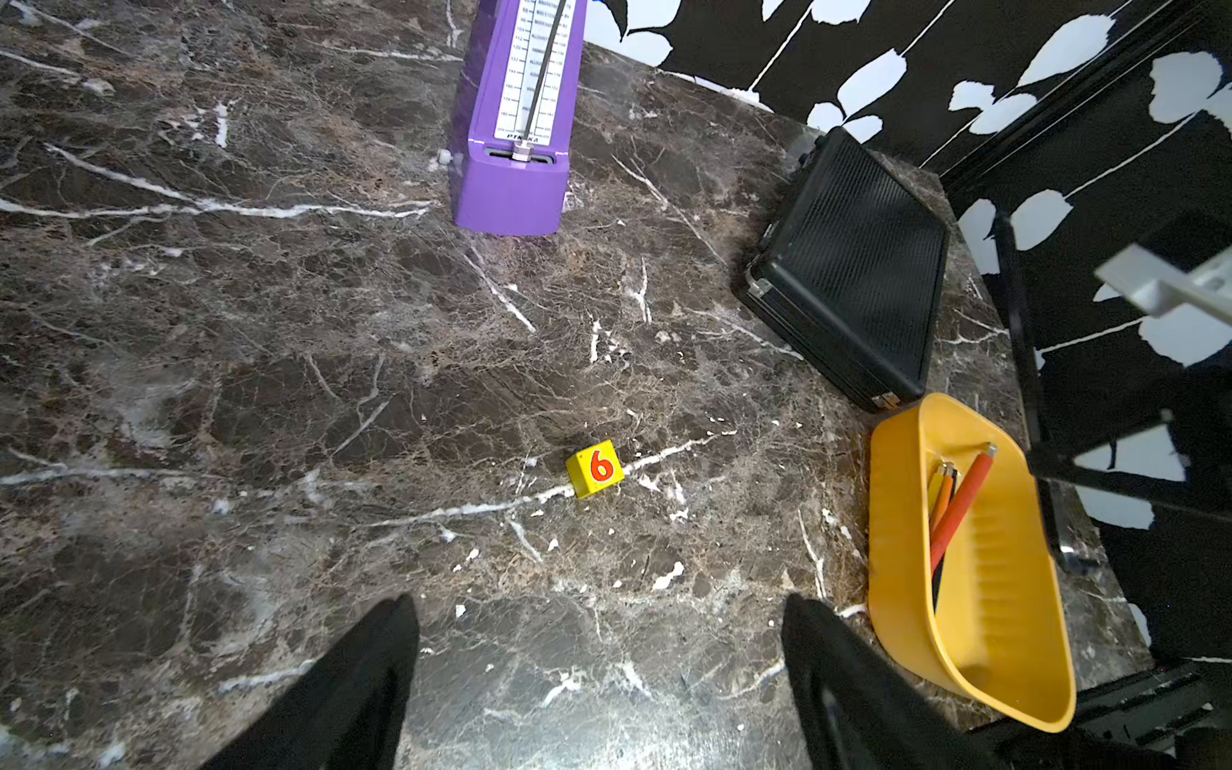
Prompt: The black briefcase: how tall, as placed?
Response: About 6.6 cm.

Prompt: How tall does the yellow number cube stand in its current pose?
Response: About 3.0 cm.

